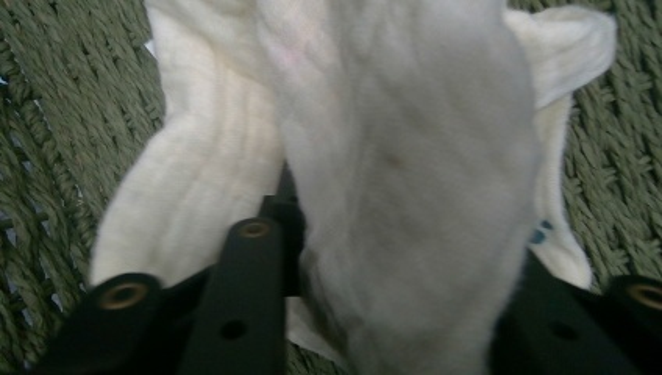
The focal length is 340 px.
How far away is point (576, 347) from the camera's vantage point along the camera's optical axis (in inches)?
2.05

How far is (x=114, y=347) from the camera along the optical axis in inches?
2.03

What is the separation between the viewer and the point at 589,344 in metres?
0.052

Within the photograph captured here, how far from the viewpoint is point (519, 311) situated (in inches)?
2.32

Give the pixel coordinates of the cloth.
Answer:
[405, 194]

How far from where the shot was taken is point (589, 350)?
0.052 meters

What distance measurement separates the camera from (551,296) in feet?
0.205

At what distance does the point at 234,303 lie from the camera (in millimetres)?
59

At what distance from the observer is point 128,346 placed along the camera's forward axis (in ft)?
0.170

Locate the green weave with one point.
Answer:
(615, 164)

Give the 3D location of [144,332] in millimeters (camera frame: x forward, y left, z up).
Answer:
(54, 30, -23)
